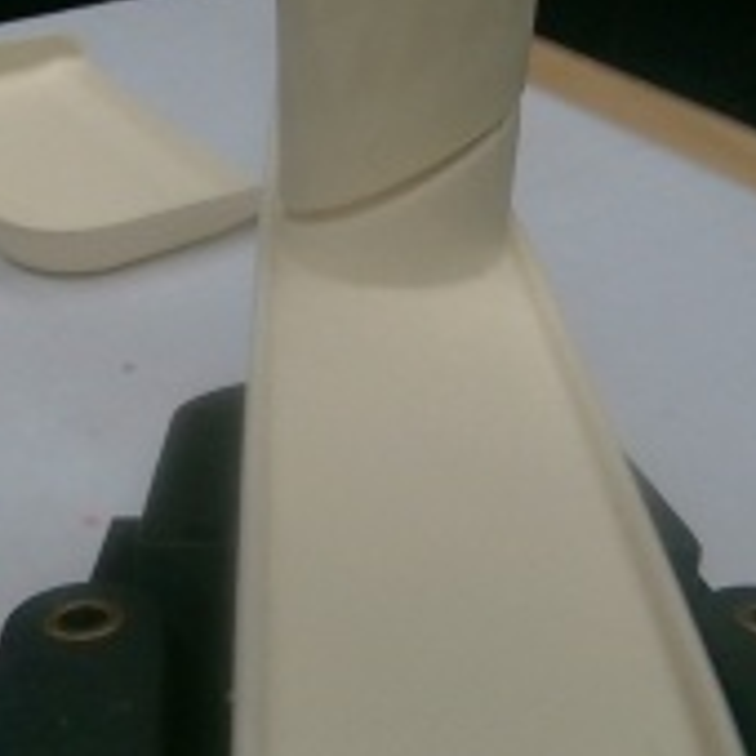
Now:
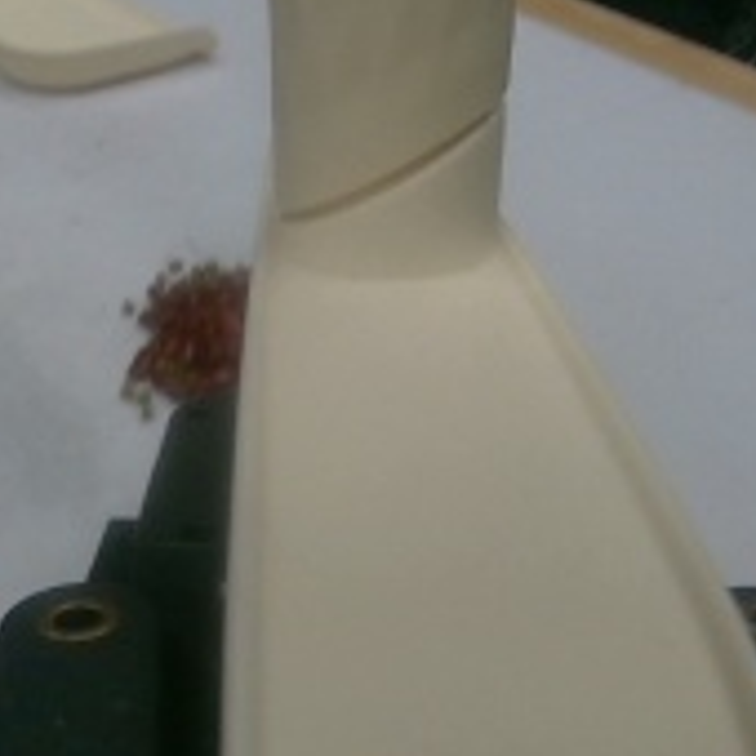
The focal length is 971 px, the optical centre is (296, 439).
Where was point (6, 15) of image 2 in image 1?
[6, 151]
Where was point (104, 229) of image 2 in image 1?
hidden
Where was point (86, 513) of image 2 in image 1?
out of view
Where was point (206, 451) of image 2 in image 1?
on the gripper
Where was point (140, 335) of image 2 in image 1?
out of view
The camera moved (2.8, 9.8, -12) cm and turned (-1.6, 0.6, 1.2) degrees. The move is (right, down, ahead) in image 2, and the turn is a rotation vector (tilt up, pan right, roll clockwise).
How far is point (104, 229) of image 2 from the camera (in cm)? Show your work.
Match in image 1: hidden, so can't triangulate
Depth ~ 36.4 cm
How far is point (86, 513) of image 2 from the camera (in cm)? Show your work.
Match in image 1: out of view, so can't triangulate
Depth ~ 26.1 cm
